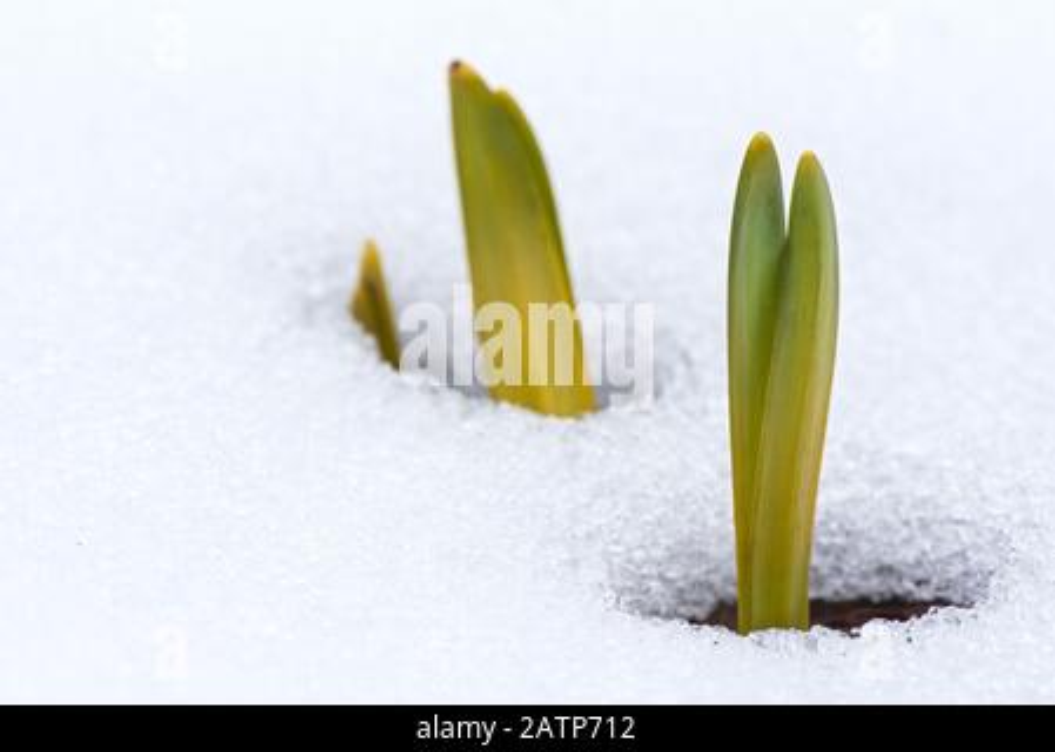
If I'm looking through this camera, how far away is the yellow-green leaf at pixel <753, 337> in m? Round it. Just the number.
0.50
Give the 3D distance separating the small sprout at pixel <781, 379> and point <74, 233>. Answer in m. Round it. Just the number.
0.18
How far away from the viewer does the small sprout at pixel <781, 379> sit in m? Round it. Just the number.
0.50
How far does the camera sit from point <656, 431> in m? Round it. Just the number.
0.57
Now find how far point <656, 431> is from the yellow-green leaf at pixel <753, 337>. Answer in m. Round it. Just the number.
0.08
